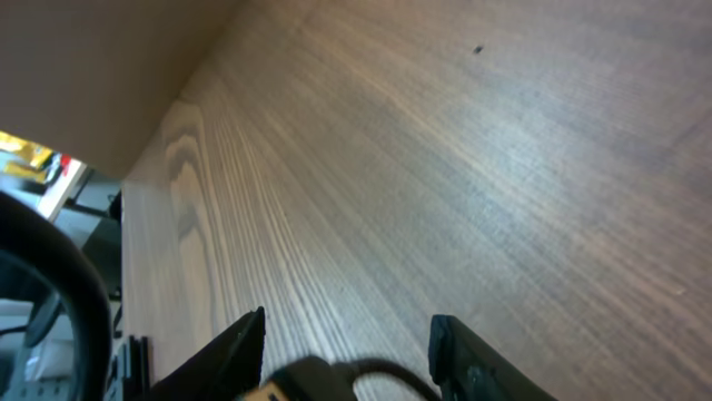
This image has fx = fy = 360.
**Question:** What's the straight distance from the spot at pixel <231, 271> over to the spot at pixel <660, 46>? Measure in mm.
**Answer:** 331 millimetres

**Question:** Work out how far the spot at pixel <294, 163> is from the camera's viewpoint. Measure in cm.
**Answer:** 32.4 centimetres

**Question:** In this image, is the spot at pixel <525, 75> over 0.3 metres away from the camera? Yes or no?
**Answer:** No

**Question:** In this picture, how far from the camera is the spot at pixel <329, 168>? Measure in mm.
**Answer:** 288 millimetres

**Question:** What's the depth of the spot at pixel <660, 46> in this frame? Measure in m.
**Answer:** 0.164 metres

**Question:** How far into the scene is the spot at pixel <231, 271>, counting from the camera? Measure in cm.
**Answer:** 33.0 centimetres

